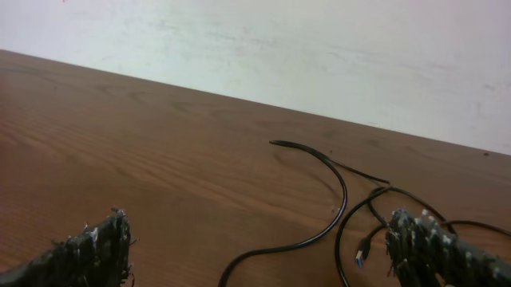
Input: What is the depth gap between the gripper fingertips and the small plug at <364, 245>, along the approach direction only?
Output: Still 150 mm.
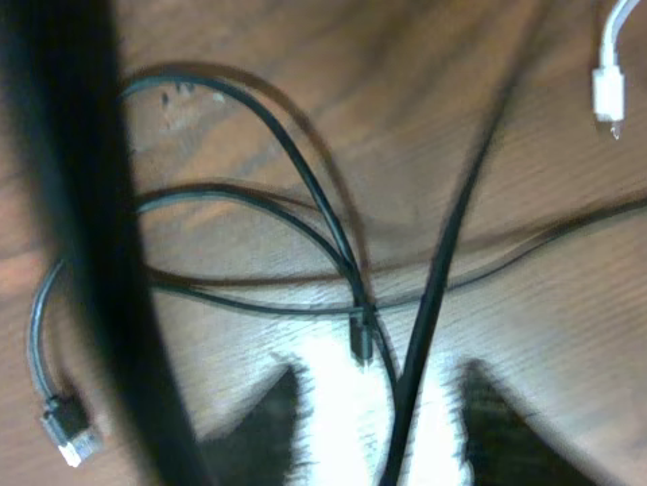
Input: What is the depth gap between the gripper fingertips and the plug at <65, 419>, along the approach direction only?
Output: Still 89 mm.
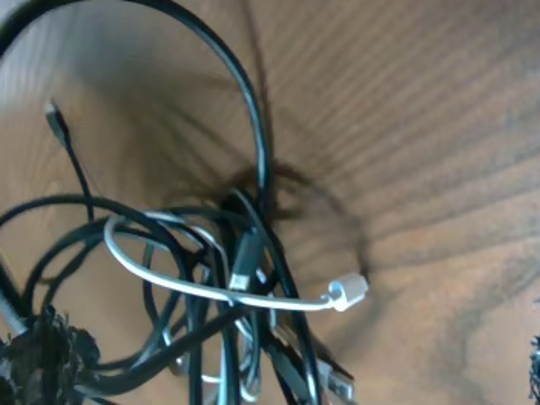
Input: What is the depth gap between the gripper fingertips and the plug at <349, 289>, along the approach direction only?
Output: Still 80 mm.
